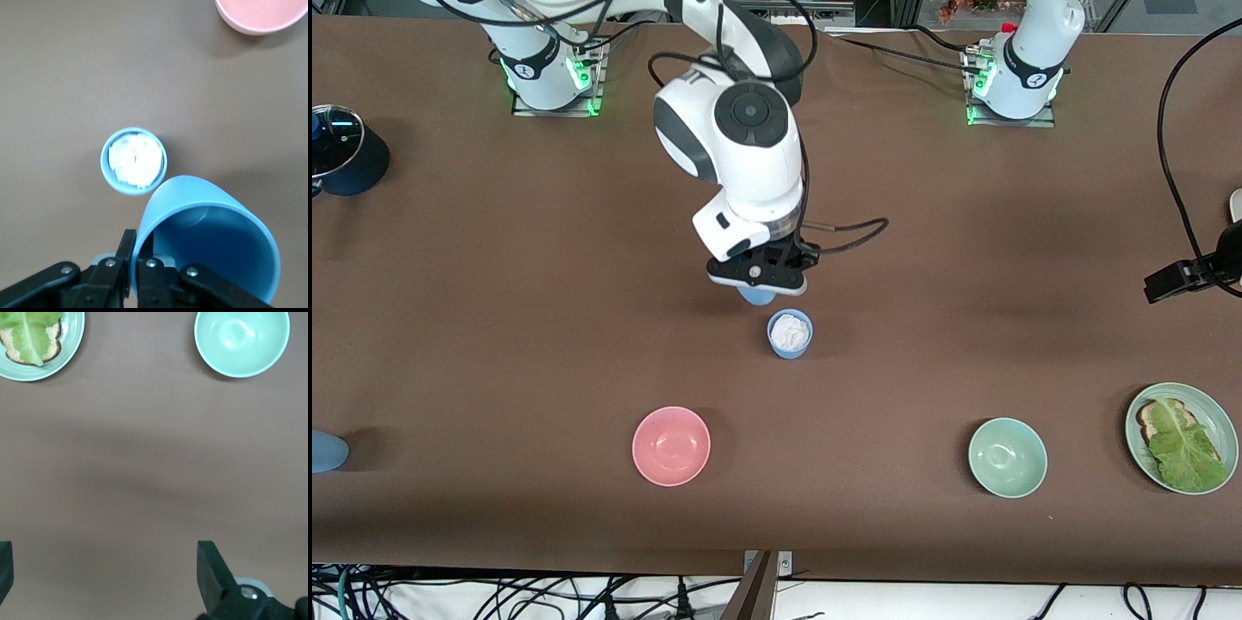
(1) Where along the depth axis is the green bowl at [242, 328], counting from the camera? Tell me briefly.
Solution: 48.2 centimetres from the camera.
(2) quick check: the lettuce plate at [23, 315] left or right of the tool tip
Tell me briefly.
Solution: Left.
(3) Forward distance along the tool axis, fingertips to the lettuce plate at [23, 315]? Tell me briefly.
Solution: 33.5 centimetres in the pointing direction.
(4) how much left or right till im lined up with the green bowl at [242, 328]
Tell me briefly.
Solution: Roughly 19.0 centimetres to the right.
